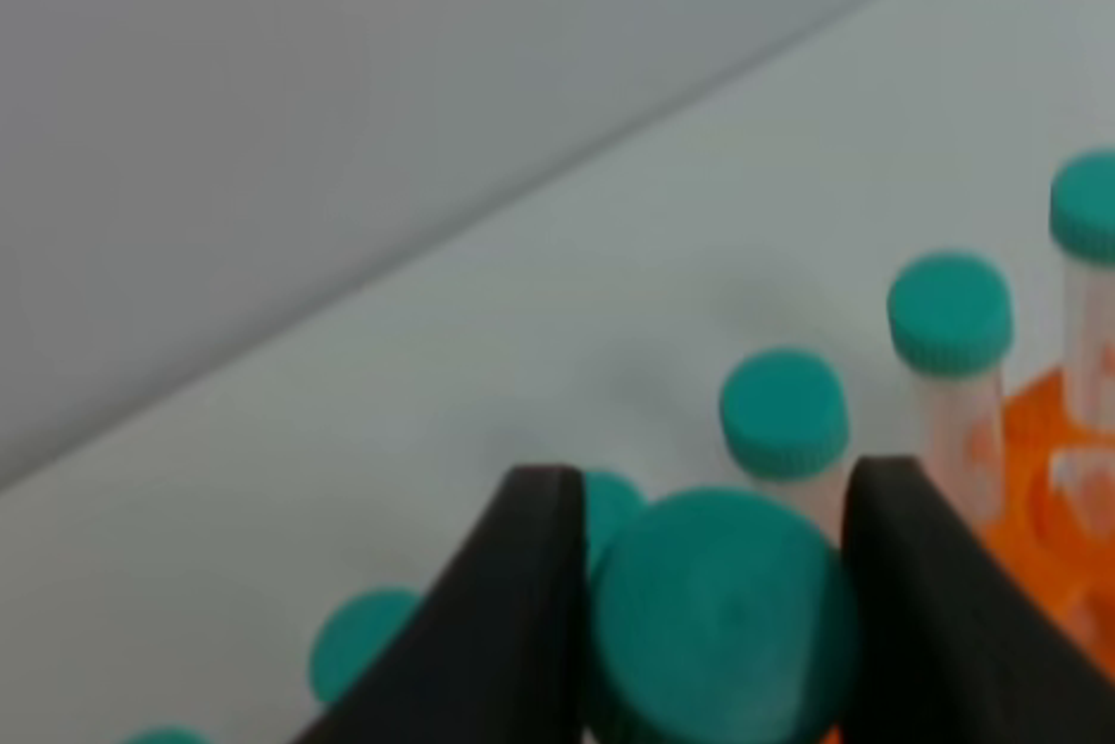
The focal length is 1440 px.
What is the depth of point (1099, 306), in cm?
27.0
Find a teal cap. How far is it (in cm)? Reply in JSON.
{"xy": [723, 668], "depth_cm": 10.0}
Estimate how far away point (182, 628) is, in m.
0.37
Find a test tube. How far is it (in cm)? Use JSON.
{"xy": [949, 299], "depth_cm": 24.7}
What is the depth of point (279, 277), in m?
0.43
